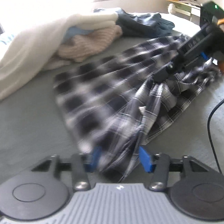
- How far are the grey bed seen at column 23, row 120 and the spot at column 64, row 111 from each other?
- approximately 12.8 cm
- Which of these two is further from the camera: the spot at column 20, row 44, the spot at column 159, row 35?
- the spot at column 159, row 35
- What's nearer the camera in this picture, the grey bed seen at column 23, row 120 or the spot at column 168, row 123?
- the spot at column 168, row 123
- Is the spot at column 64, row 111 nearer than 20 cm to the camera or not?
- nope
- How far is the spot at column 94, row 137 from me, looking through this camera?
- approximately 22.8 cm
- Which is closer to where the photo was taken from, the spot at column 222, row 123 or the spot at column 127, row 23?
- the spot at column 222, row 123
- What distance is there between the spot at column 127, row 23 and the spot at column 159, row 35?
- approximately 15.1 cm
